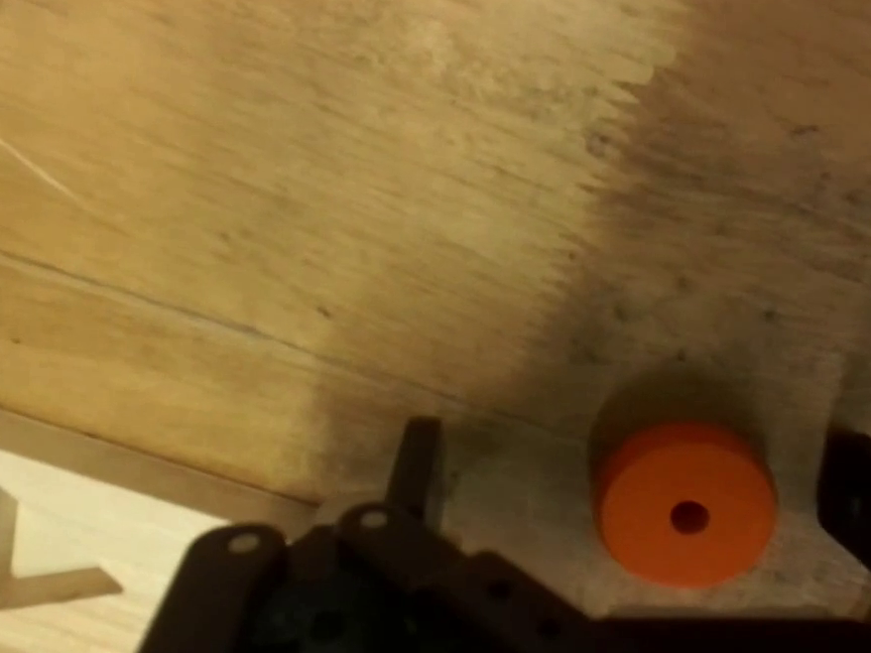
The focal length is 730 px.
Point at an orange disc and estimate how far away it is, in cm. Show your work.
Location: (683, 505)
Edge pixels: (594, 505), (776, 505)
Size in pixels = 776 - 594 = 182 px
Real size ~ 3.6 cm
Depth = focal length * real size / size in pixels = 730 * 3.6 / 182 = 14.4 cm
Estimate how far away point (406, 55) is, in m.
0.131
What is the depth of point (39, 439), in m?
0.156
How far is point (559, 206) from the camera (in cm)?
13.8
